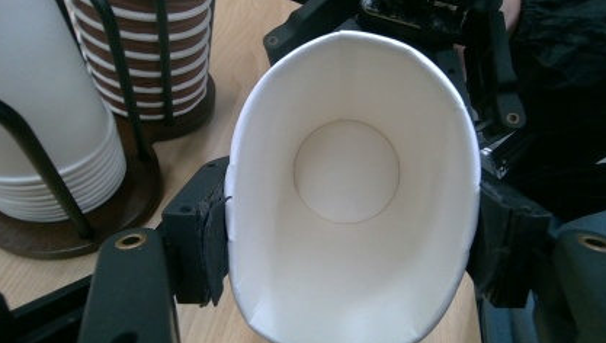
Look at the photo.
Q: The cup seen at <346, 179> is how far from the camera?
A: About 0.136 meters.
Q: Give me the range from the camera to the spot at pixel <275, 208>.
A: Roughly 0.108 meters from the viewpoint.
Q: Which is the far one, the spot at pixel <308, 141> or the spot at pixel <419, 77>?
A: Looks like the spot at pixel <308, 141>.
